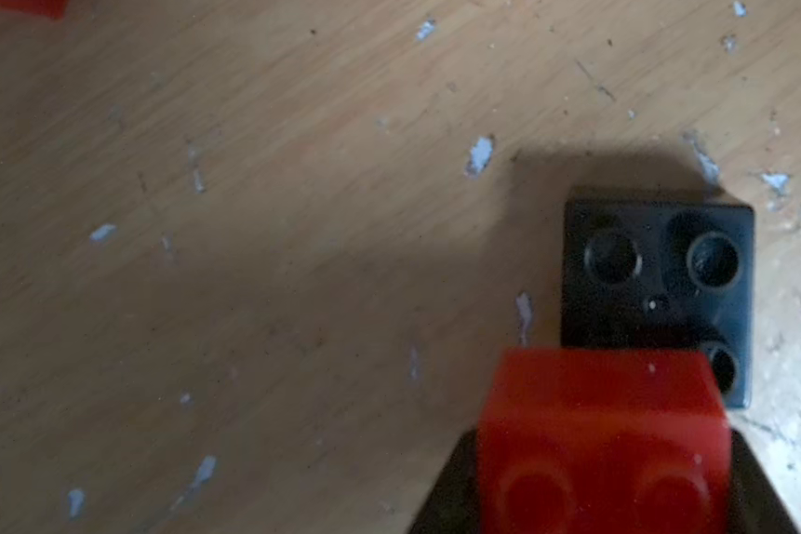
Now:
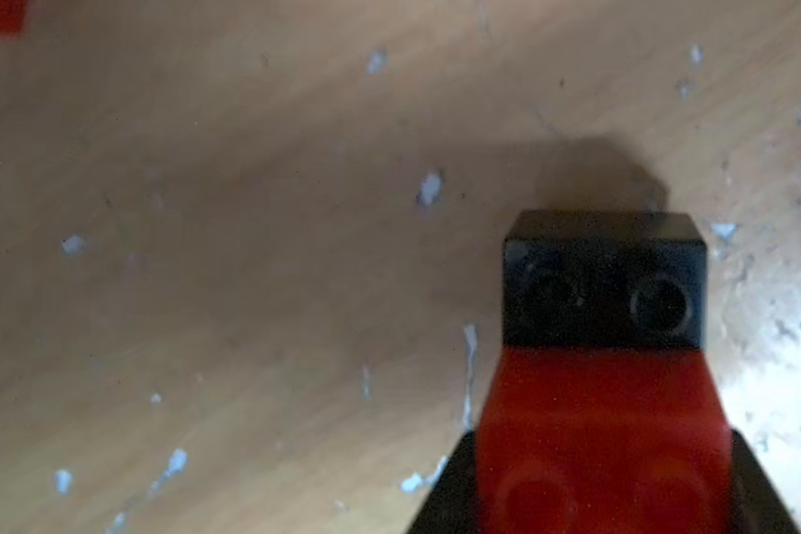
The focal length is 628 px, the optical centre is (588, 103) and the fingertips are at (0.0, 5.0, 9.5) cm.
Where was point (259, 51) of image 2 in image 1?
[307, 23]
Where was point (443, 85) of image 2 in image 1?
[492, 48]
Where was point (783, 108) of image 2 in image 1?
out of view
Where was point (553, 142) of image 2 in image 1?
[603, 101]
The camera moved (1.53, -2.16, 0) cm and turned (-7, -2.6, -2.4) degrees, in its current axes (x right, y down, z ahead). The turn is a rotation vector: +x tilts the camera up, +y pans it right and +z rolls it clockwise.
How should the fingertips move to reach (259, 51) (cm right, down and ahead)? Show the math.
In image 1: (307, 23)
Lens distortion: small
Corrected for the turn = (307, 23) rotated by (7, 2.6, 2.4) degrees = (339, -66)
Shift in y = -66 − 51 = -117 px
Pixels from centre = -66 − 103 = -169 px
Depth = (focal length × move down − pixels from centre × move ahead) / shift = (628 × (-2.16) − (-169) × 0) / (-117) = (-1356.48 − 0) / (-117) = -1356.48 / (-117) = 11.6 cm
Right of the camera = (x − centre x) × depth / focal length = (259 − 588) × 11.6 / 628 = -6.1 cm
Down from the camera = (y − centre y) × depth / focal length = (51 − 103) × 11.6 / 628 = -1.0 cm
Offset = (right, down, depth) − fingertips = (-6.1, -1.0, 11.6) − (0.0, 5.0, 9.5) = (-6.1, -6.0, 2.1) cm
Is that point where the fingertips would close? no
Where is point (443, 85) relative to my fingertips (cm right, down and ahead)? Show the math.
In image 1: (492, 48)
Lens distortion: small
Corrected for the turn = (492, 48) rotated by (7, 2.6, 2.4) degrees = (524, -33)
Shift in y = -33 − 85 = -118 px
Pixels from centre = -33 − 103 = -136 px
Depth = (focal length × move down − pixels from centre × move ahead) / shift = (628 × (-2.16) − (-136) × 0) / (-118) = (-1356.48 − 0) / (-118) = -1356.48 / (-118) = 11.5 cm
Right of the camera = (x − centre x) × depth / focal length = (443 − 588) × 11.5 / 628 = -2.7 cm
Down from the camera = (y − centre y) × depth / focal length = (85 − 103) × 11.5 / 628 = -0.3 cm
Offset = (right, down, depth) − fingertips = (-2.7, -0.3, 11.5) − (0.0, 5.0, 9.5) = (-2.7, -5.3, 2.0) cm
Is that point where the fingertips would close? no
